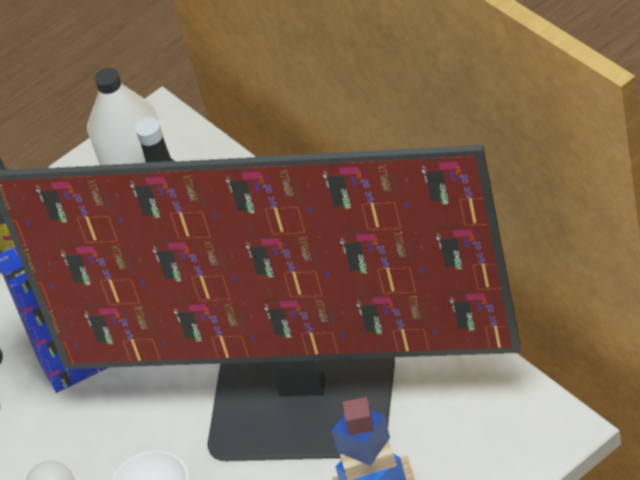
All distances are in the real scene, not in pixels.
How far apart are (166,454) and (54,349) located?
20.6 cm

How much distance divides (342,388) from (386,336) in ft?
0.47

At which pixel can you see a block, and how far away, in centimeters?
(362, 442), 270.5 centimeters

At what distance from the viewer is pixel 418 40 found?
110.08 inches

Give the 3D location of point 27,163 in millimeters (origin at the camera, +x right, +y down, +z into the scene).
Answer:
(-533, -139, 4440)

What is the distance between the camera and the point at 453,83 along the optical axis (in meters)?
2.79

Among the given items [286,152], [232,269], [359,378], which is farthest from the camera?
[286,152]

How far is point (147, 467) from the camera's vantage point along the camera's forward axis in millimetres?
2921

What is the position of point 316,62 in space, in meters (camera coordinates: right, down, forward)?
(-0.004, -0.224, 3.069)

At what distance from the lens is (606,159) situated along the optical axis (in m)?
2.60

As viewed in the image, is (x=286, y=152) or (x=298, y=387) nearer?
(x=298, y=387)

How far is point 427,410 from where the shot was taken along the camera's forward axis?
292.2cm

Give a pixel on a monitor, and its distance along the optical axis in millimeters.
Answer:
[269, 277], 2783 millimeters

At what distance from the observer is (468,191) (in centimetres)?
264.2

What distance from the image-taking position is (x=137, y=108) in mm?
2984

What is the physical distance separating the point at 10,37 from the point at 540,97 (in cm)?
222.1

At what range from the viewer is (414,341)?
111.94 inches

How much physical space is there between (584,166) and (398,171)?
20.5 centimetres

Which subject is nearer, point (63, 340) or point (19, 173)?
point (19, 173)
